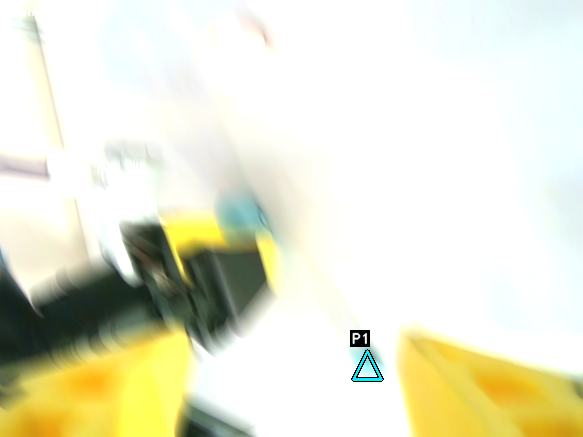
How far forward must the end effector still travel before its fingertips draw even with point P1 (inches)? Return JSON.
{"answer_in": 3.9}
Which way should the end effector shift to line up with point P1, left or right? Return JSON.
{"answer": "right"}
